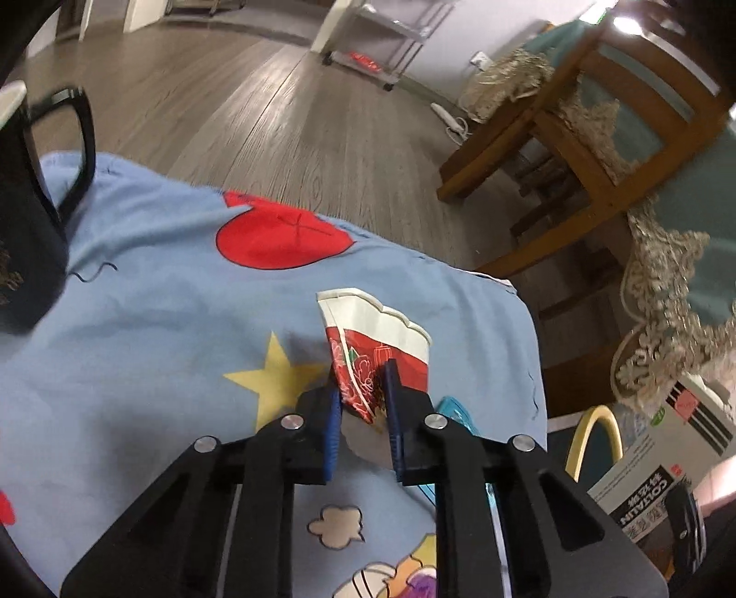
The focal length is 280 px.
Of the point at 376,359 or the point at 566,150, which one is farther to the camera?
the point at 566,150

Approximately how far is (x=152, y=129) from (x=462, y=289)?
692mm

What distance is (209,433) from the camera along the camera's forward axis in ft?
0.369

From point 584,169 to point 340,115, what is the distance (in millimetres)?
684

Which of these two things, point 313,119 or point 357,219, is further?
point 313,119

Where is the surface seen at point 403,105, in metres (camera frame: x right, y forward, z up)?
(0.168, 1.004, 0.849)

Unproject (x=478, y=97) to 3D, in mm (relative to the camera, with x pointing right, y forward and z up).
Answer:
(325, 608, 583)

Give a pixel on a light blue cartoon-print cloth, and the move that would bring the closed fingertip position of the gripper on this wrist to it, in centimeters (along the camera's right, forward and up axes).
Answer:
(161, 300), offset (-10.5, -1.1, 3.5)

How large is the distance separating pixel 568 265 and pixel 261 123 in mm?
1445

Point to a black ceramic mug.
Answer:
(27, 203)

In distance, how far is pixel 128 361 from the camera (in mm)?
102

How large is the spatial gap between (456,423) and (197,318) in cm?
12.7

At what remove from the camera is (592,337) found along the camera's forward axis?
0.999 m

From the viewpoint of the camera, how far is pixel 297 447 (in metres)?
0.069

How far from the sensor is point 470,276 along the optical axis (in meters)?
0.253

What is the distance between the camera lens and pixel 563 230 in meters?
0.416

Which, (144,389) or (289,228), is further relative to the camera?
(289,228)

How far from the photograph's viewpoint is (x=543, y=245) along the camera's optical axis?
1.493ft

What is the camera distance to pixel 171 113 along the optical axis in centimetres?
44.7
